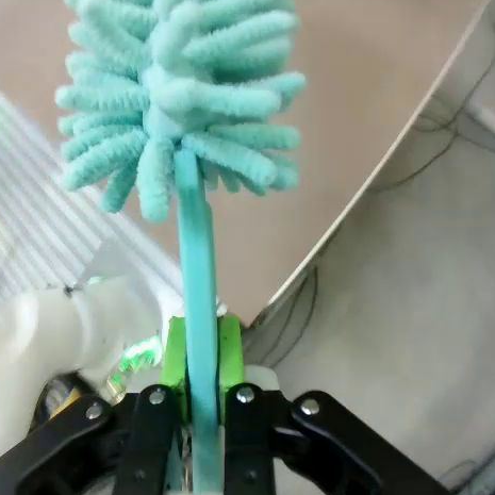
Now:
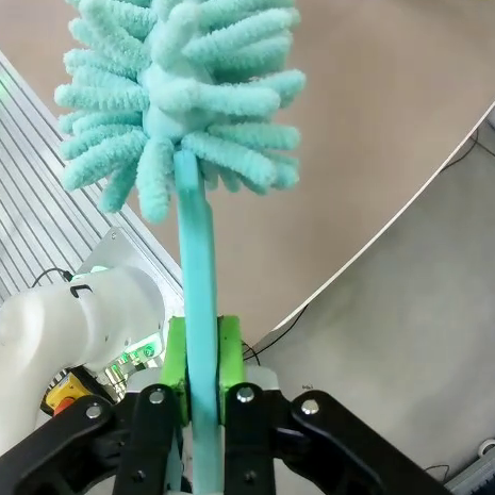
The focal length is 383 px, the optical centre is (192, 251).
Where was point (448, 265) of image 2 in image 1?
[447, 260]
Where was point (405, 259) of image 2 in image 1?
[402, 259]
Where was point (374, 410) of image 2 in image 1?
[390, 416]
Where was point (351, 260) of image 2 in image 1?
[337, 224]
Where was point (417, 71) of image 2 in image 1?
[375, 43]
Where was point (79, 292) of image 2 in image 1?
[73, 293]
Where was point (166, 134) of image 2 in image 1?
moved
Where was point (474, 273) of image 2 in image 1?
[473, 263]
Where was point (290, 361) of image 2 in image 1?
[299, 377]
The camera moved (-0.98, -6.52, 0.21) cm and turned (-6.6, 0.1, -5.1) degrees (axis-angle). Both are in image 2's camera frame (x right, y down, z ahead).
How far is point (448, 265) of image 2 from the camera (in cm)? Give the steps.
Match in image 1: (447, 260)
Lens distortion: too large to triangulate
Estimated depth ≈ 103.1 cm
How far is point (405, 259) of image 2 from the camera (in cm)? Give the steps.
Match in image 1: (402, 259)
Lens distortion: too large to triangulate
Estimated depth ≈ 109.1 cm
